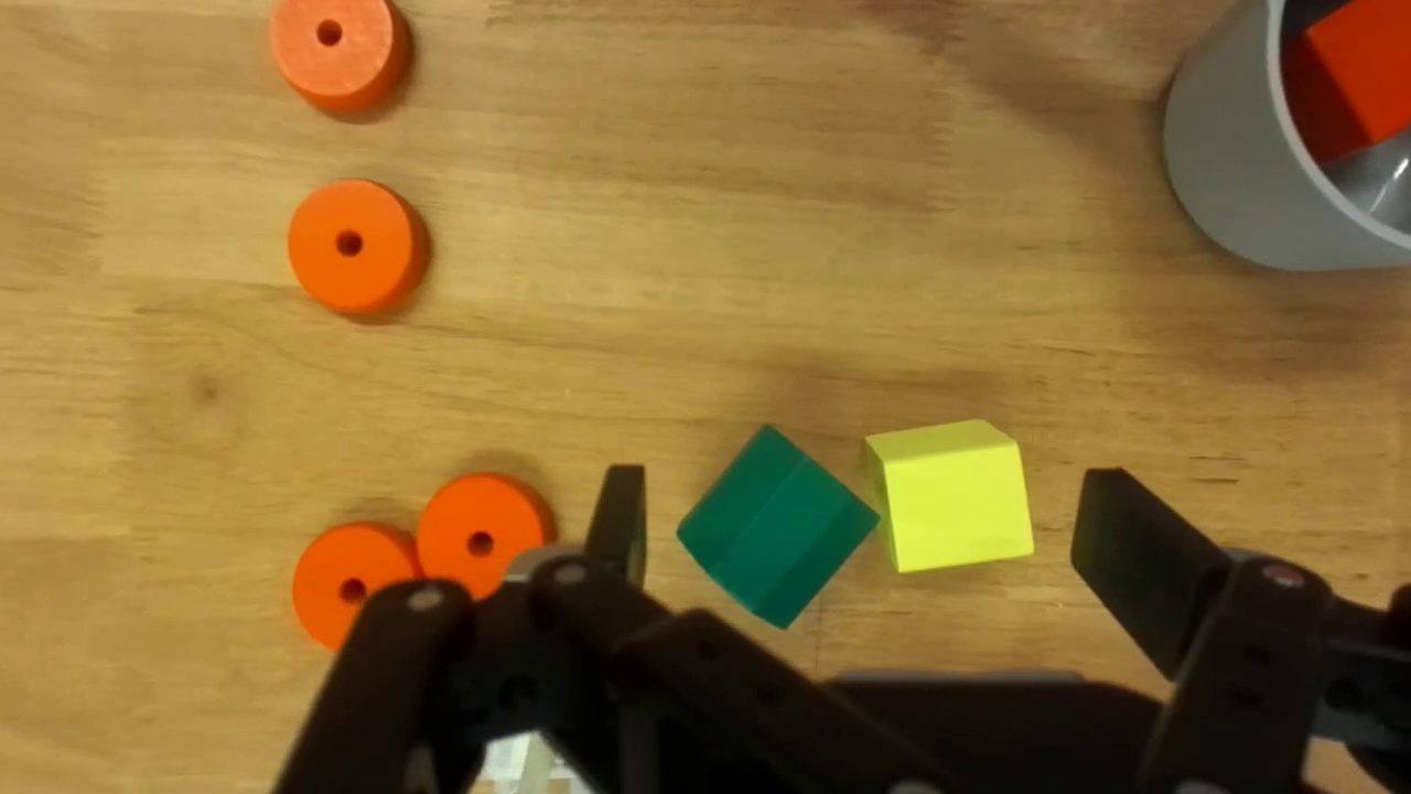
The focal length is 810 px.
**Question:** Is the green block at x=772, y=533's width bigger than 20 mm? (yes/no)
**Answer:** Yes.

**Question:** Is the yellow block at x=948, y=470's width bigger than 20 mm? (yes/no)
**Answer:** Yes.

**Question:** Give me the depth of the green block at x=772, y=533. Use mm.
**Answer:** Estimated at 192 mm.

**Question:** What distance separates the yellow block at x=948, y=470 from the orange block at x=1349, y=56 in mm?
**Answer:** roughly 134 mm

